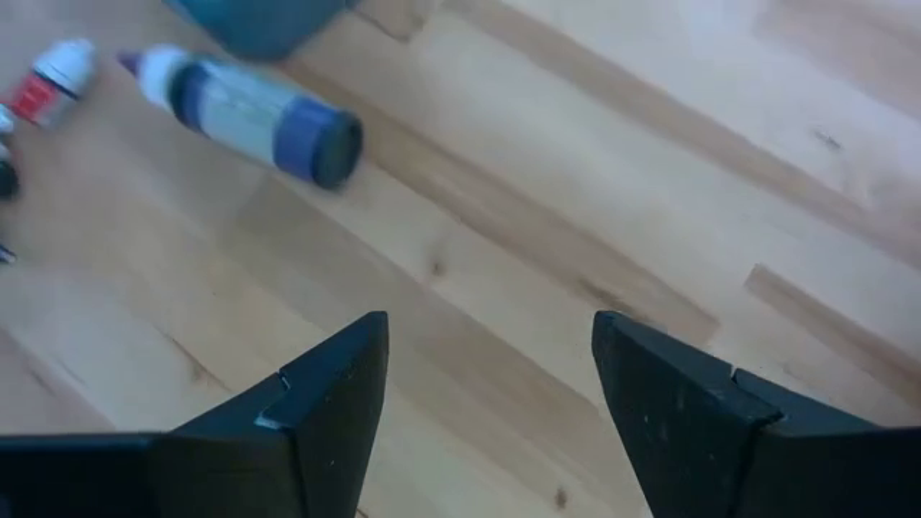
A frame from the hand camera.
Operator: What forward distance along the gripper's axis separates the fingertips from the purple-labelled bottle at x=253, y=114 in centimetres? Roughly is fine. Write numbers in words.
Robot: ten centimetres
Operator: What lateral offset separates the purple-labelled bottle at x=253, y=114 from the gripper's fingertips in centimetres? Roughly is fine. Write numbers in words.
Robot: left by nine centimetres
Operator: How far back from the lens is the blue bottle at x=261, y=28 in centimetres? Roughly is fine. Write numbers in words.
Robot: twenty-two centimetres
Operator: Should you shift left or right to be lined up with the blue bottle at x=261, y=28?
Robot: left
